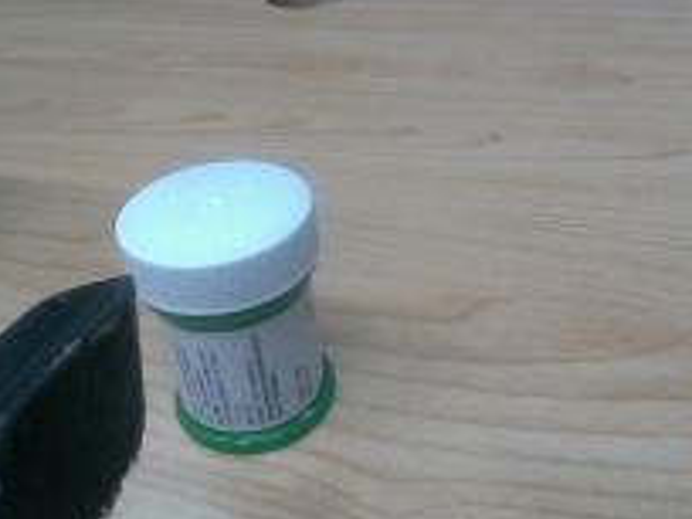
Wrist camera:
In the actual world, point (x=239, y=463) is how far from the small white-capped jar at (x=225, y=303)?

Approx. 4.5cm

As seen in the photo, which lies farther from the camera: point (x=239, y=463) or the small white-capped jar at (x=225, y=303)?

Point (x=239, y=463)

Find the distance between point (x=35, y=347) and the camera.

Approx. 7.5cm

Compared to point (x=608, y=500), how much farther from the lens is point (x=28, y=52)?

Approx. 25.1cm

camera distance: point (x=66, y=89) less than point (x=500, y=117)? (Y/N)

N

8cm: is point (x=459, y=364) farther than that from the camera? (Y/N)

Y

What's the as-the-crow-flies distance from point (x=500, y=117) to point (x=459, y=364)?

Approx. 14.2cm

